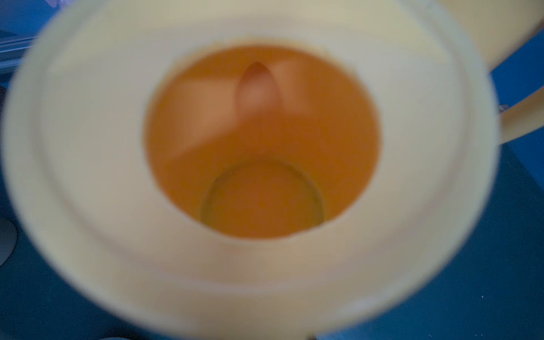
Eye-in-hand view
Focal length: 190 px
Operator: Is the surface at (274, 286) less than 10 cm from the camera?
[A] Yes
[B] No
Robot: A
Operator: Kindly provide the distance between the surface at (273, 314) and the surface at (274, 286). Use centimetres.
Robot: 0.5 cm.
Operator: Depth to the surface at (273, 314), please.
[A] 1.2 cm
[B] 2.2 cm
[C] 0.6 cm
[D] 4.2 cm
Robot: D
